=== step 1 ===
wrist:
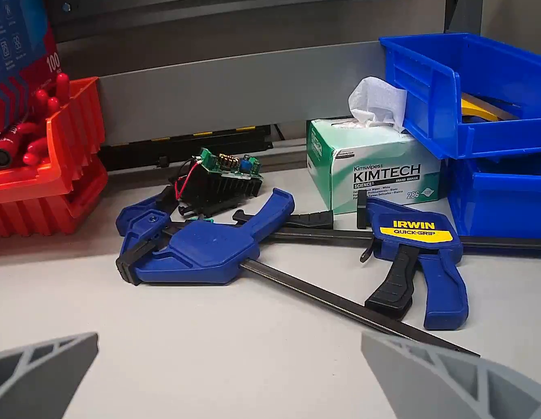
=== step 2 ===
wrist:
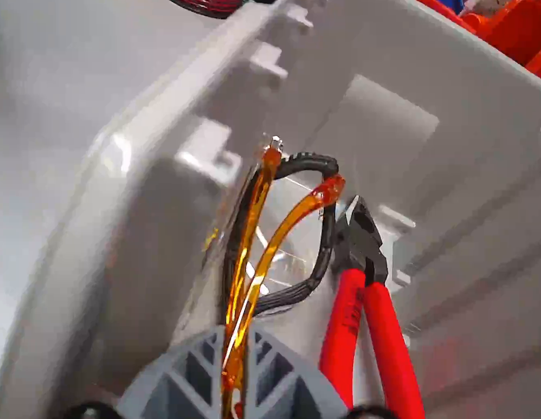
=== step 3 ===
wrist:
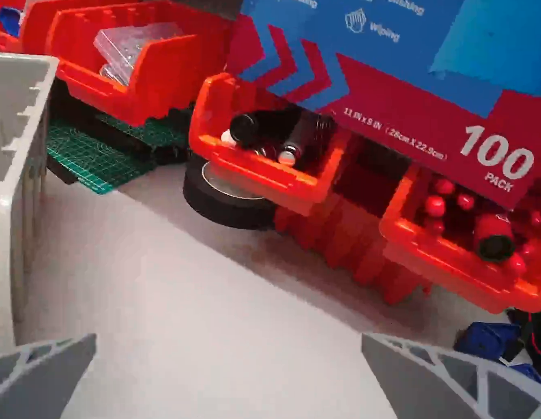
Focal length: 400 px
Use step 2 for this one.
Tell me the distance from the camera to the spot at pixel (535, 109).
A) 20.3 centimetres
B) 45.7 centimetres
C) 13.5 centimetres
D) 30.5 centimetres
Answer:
A)
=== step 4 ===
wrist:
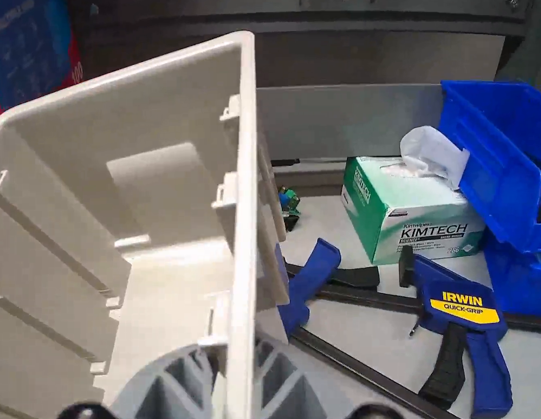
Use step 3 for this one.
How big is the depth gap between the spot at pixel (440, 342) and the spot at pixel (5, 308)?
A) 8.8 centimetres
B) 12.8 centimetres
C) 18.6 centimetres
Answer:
C)
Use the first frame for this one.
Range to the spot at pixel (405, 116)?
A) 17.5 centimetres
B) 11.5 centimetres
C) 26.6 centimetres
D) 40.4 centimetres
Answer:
D)
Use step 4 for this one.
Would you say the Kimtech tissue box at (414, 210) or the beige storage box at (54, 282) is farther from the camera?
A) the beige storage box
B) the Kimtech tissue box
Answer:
B)
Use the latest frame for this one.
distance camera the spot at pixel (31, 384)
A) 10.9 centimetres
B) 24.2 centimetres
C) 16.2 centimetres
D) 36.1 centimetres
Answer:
C)
